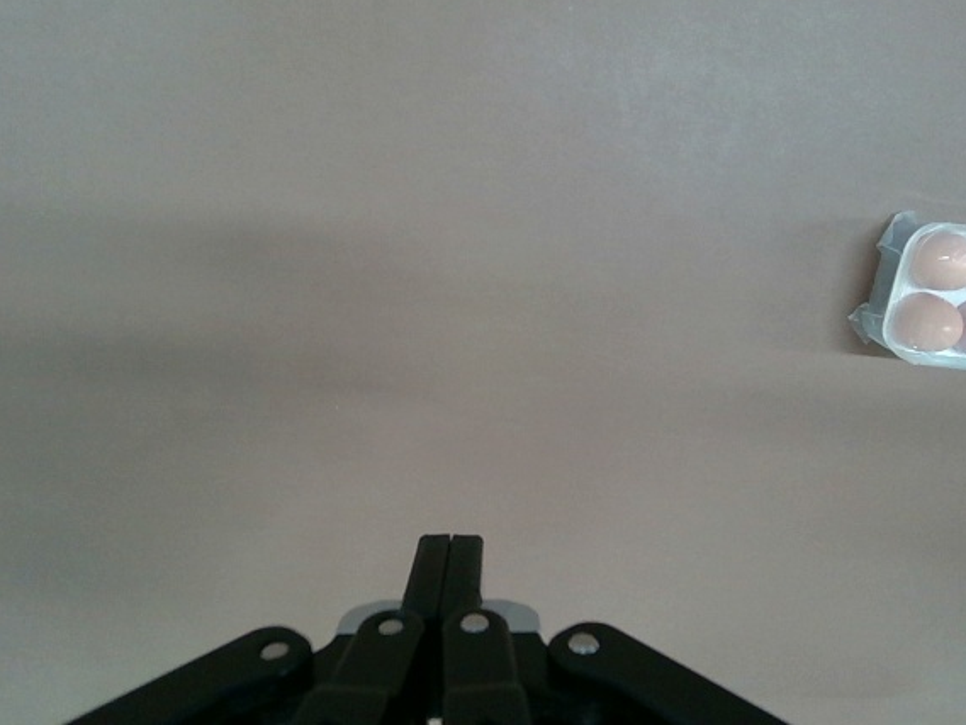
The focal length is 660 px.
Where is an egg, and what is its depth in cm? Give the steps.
Pixel: (946, 262)
Opposite edges: (947, 231), (947, 289)
Apparent size = 289 - 231 = 58 px
Physical size ≈ 4.0 cm
Distance = focal length · physical size / apparent size = 660 · 4.0 / 58 = 45.5 cm
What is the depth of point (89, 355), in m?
0.477
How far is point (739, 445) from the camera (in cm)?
53.5
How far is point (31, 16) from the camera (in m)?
0.413
